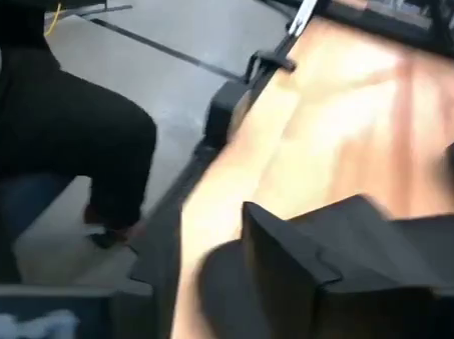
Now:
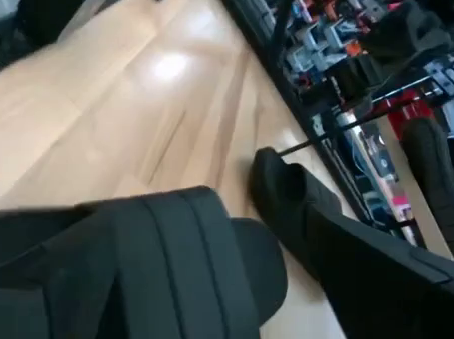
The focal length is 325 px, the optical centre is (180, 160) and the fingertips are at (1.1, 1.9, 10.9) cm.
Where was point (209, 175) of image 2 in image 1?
[392, 192]
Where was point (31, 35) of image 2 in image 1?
[214, 145]
